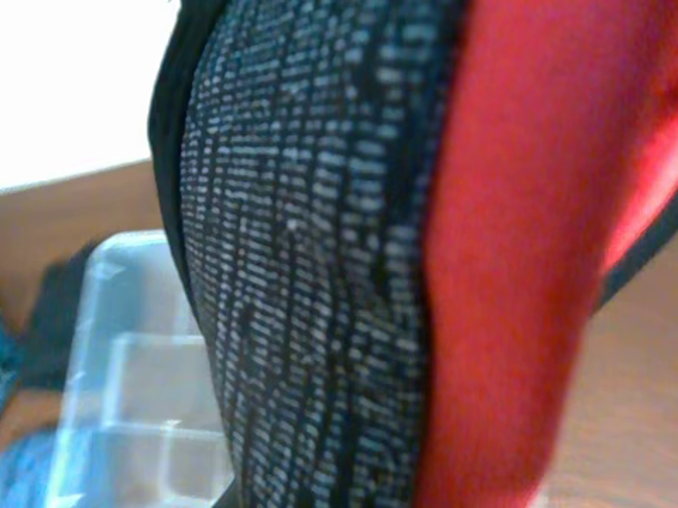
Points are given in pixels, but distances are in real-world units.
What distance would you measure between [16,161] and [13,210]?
3.55 inches

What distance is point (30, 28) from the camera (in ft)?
1.421

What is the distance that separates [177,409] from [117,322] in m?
0.121

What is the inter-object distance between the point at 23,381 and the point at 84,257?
0.188m

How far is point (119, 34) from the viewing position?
44.3 centimetres

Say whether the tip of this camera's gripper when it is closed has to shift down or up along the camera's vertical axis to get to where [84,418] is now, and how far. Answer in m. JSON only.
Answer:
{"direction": "down", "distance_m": 0.121}

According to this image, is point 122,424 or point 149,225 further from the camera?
point 149,225

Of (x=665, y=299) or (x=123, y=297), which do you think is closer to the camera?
(x=665, y=299)

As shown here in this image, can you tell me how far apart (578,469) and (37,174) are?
2.691ft

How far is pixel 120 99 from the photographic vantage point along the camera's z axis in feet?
1.771

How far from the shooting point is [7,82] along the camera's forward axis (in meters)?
0.506

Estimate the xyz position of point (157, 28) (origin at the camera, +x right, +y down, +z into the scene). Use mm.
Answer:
(-178, -221, 437)

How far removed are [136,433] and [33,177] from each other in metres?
0.495

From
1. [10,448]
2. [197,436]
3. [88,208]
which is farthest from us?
[88,208]

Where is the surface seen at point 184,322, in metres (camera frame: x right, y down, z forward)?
(-0.182, 0.080, 0.529)

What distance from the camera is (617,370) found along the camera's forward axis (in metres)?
0.400

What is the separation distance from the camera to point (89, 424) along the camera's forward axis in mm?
424

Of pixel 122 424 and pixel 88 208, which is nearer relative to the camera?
pixel 122 424

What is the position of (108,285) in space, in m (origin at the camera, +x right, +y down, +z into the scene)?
(-0.231, 0.032, 0.446)

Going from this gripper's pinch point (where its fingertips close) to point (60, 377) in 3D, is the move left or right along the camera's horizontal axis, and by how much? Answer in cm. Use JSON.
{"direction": "left", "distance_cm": 35.9}

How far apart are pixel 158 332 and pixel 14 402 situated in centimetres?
28.0

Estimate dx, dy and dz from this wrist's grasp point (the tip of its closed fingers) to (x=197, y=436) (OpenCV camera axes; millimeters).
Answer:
(-150, 166, 398)

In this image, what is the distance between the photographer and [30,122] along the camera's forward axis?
57.8 cm

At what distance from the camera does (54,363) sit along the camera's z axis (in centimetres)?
58.2

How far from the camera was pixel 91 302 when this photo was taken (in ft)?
1.424

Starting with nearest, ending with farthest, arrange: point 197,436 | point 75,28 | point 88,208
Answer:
1. point 75,28
2. point 197,436
3. point 88,208

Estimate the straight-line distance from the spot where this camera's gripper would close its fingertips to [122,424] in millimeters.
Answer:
440
